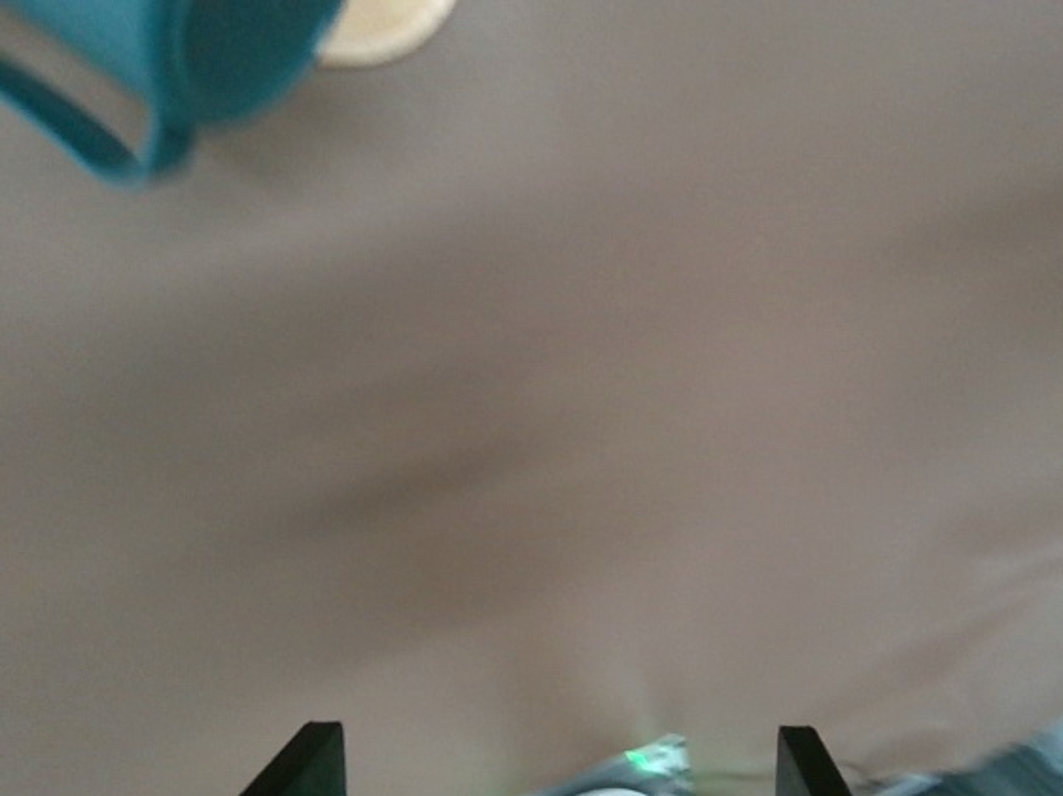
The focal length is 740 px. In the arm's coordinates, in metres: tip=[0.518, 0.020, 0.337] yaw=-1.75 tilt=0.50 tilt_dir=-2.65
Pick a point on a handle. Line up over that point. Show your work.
Handle: pixel (65, 121)
Going straight down, the gripper lands at: (415, 331)
Offset right in the picture: about -0.146 m
Offset up in the picture: about 0.123 m
Picture right, in the arm's axes = (cos(yaw), sin(yaw)) = (cos(-1.75), sin(-1.75)) = (-0.178, -0.984)
Picture up, in the arm's axes = (-sin(yaw), cos(yaw)) = (0.984, -0.178)
Move = offset right * picture right + offset up * picture up = -0.146 * (-0.178, -0.984) + 0.123 * (0.984, -0.178) = (0.147, 0.122) m
Goal = tip + move = (0.518, 0.020) + (0.147, 0.122) = (0.665, 0.142) m
Length of the move = sqrt(0.147^2 + 0.122^2) = 0.191 m
Lined up before moving (within 0.02 m)? 0.191 >= 0.02, so no
